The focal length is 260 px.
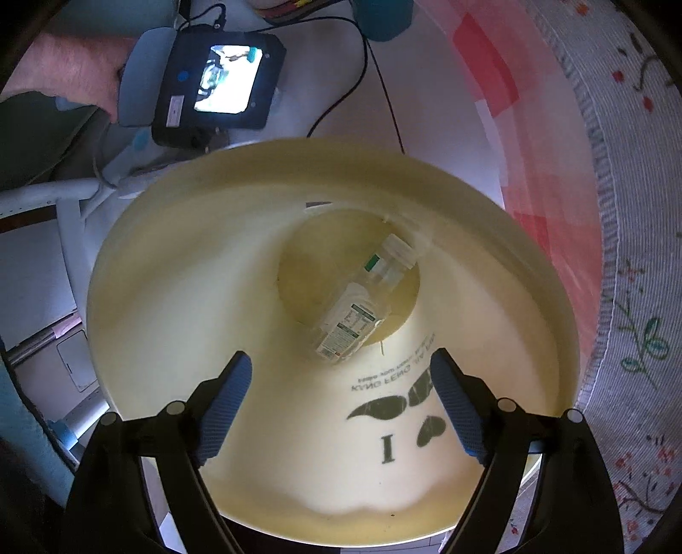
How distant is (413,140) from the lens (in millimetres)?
150

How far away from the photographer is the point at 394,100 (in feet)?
0.425

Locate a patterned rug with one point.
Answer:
(631, 255)

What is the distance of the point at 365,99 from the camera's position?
135 mm

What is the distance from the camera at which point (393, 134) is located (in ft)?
0.516

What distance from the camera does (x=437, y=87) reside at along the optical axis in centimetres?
10.1

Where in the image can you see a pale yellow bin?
(550, 272)

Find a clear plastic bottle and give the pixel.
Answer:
(362, 307)

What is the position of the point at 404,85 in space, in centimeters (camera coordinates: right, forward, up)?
(3.5, 11.2, 11.2)

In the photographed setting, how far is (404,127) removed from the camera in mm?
146

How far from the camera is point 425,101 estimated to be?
0.119 m

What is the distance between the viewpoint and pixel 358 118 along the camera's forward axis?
0.151 metres

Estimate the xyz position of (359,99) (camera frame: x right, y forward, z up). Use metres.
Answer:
(0.011, 0.136, 0.120)
